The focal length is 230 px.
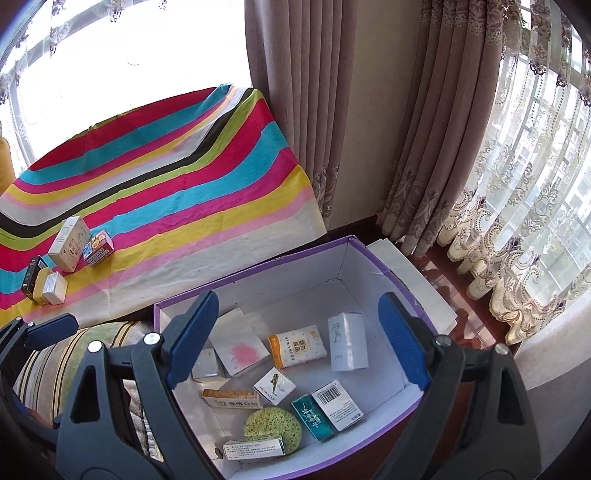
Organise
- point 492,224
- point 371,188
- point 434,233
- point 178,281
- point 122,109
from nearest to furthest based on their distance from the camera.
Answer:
point 178,281
point 122,109
point 492,224
point 434,233
point 371,188

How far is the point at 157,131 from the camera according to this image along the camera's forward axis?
21.79 inches

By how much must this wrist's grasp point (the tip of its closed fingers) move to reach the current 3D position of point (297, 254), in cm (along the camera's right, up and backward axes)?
(-0.3, 0.4, -17.1)

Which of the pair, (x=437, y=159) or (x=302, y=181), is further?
(x=437, y=159)

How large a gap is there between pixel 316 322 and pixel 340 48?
0.648 metres

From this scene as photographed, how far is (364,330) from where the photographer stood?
29.7 cm

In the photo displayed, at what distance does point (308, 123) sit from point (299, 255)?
1.331 ft

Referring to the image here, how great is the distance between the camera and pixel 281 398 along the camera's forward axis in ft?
0.745

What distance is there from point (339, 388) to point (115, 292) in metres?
0.336

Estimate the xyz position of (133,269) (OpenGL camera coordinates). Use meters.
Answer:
(-0.248, -0.059, -0.271)

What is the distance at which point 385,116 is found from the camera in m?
0.720

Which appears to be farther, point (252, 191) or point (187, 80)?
point (187, 80)

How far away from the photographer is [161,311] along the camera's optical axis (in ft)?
0.784

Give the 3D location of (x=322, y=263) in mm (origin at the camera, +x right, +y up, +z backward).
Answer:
(35, -50, -342)

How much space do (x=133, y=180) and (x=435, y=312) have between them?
0.727 m

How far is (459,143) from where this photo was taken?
0.583m

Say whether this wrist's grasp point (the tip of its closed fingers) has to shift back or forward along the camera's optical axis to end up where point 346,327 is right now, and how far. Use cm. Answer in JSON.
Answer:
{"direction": "forward", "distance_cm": 16.2}

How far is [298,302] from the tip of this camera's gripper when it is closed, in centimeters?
25.1

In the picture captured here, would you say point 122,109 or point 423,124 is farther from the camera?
point 423,124

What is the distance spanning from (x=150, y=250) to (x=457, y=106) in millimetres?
863

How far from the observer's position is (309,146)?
2.017 feet

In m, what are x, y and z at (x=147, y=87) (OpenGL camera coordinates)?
(-0.479, 0.449, -0.491)

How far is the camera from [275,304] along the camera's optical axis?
0.360m

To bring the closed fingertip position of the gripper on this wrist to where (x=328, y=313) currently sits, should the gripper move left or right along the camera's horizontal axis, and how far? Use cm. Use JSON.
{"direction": "right", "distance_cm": 4.6}

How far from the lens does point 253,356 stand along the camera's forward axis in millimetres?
271

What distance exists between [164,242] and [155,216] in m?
0.075

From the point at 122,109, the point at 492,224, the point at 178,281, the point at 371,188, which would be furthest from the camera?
the point at 371,188
